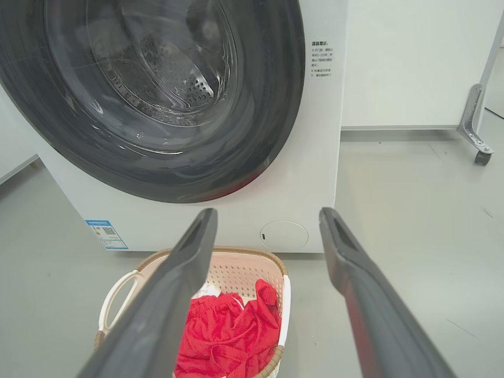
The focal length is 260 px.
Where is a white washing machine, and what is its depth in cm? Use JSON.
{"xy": [175, 95], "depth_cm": 46.4}
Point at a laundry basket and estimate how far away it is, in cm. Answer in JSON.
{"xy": [241, 265], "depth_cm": 51.8}
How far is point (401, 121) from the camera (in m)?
1.005
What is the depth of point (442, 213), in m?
0.742
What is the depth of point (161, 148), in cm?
47.1
